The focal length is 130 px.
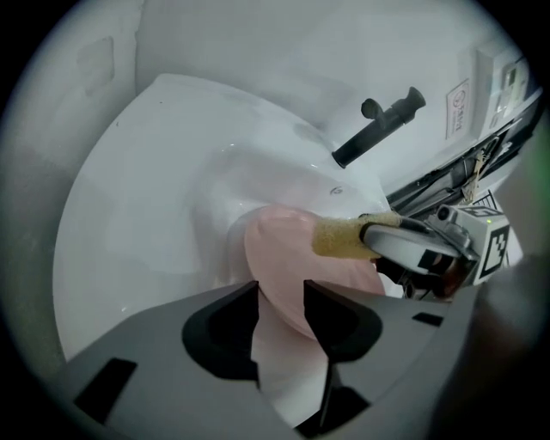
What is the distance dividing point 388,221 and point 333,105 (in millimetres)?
247

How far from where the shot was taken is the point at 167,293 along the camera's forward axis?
4.31 inches

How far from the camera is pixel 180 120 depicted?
0.093 m

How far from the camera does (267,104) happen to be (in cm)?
17.1

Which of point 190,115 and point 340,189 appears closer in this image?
point 190,115

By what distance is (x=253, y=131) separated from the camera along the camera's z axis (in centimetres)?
14.6

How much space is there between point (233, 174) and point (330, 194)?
20.6 cm

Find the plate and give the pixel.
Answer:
[280, 244]

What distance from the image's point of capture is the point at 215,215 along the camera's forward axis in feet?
0.543

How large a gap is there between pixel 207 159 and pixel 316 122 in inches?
9.70

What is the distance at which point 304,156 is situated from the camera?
0.636ft

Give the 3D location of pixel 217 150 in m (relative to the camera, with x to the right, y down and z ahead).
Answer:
(-0.058, -0.069, 0.114)

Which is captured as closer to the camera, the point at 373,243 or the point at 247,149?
the point at 373,243

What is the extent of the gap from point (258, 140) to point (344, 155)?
18.7cm

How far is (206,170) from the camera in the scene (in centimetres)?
11.7

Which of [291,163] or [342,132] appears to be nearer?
[291,163]

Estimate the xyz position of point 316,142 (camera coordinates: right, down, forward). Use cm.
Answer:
(7.9, -15.1, 22.5)

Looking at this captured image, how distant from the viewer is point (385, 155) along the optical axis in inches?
12.87
